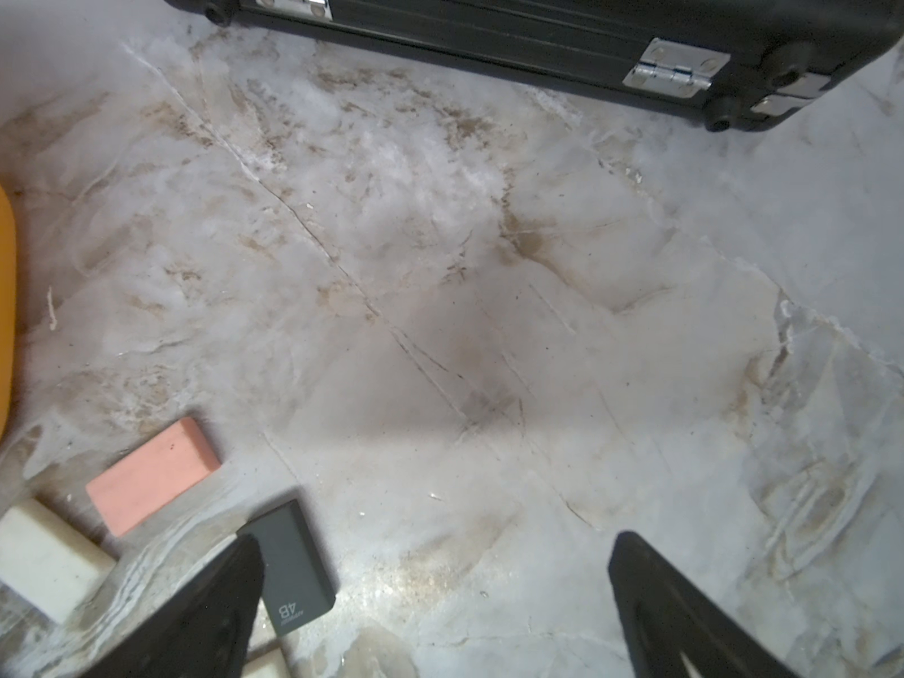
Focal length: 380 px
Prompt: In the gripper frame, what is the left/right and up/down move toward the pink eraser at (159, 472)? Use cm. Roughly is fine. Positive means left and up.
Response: (12, -3)

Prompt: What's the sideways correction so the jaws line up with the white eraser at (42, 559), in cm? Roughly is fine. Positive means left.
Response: 16

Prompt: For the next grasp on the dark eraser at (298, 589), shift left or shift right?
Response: left

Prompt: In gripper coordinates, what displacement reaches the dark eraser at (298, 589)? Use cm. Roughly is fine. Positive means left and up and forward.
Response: (6, -7, 3)

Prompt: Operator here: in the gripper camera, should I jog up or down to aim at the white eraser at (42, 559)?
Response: down

